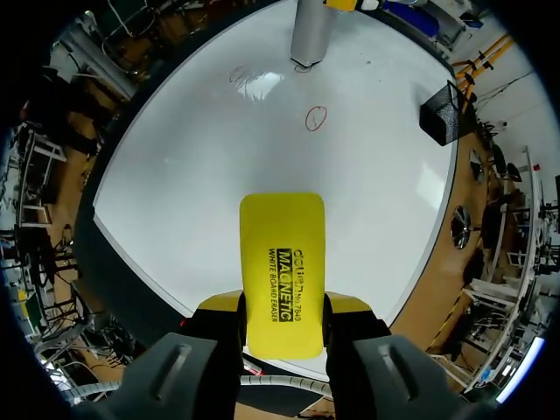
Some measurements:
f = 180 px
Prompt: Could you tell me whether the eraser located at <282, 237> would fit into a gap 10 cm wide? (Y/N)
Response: Y

